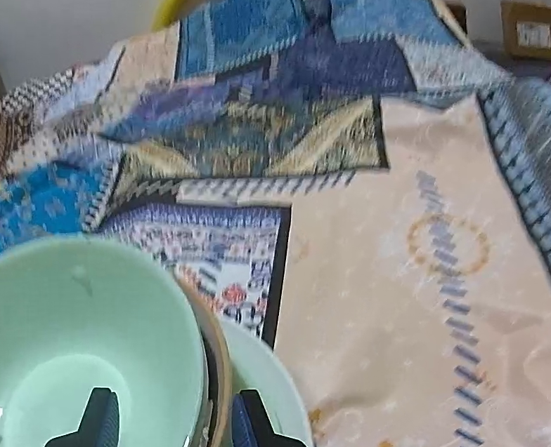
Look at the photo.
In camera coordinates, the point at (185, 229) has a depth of 30 centimetres.
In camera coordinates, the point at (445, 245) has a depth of 26 centimetres.
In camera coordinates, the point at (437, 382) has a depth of 19 centimetres.
